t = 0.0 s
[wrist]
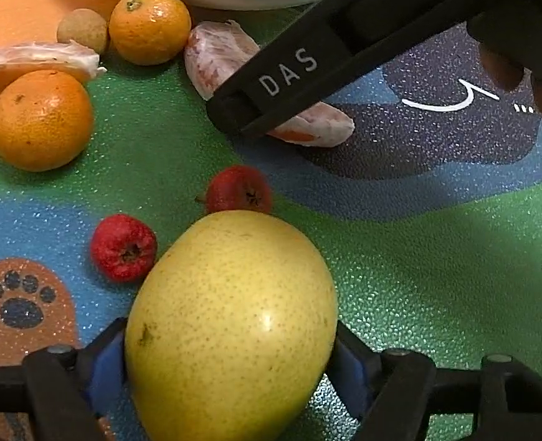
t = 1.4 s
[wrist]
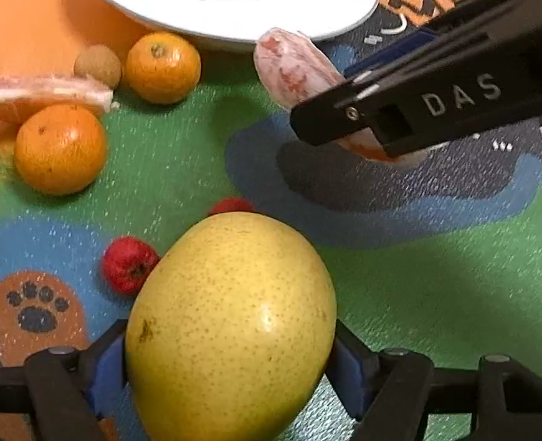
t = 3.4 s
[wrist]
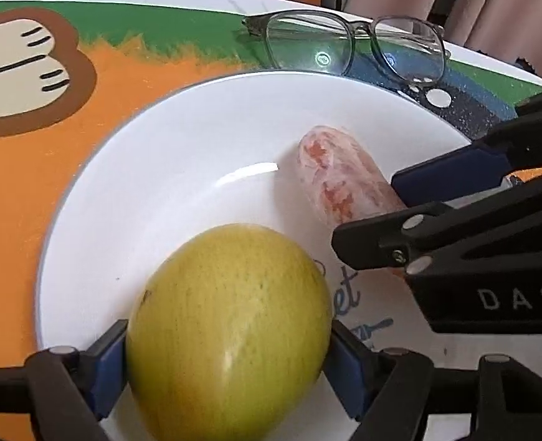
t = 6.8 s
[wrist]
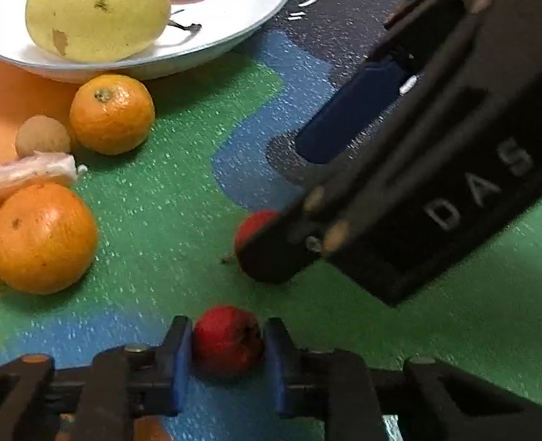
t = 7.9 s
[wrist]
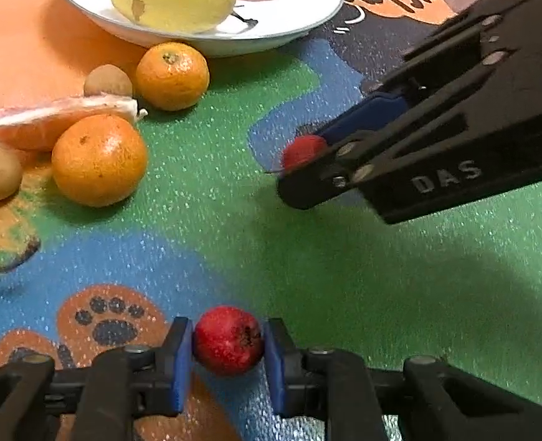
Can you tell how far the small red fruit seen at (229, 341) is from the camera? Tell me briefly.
Roughly 142 mm.
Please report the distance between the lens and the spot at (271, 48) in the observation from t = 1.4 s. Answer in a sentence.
I'd estimate 192 mm.
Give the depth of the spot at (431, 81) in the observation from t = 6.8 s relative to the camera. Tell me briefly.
Roughly 87 mm from the viewpoint.
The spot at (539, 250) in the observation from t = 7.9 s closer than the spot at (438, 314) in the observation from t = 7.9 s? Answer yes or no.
no
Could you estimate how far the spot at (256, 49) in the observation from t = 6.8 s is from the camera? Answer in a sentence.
The camera is 275 mm from the spot at (256, 49) in the observation from t = 6.8 s.
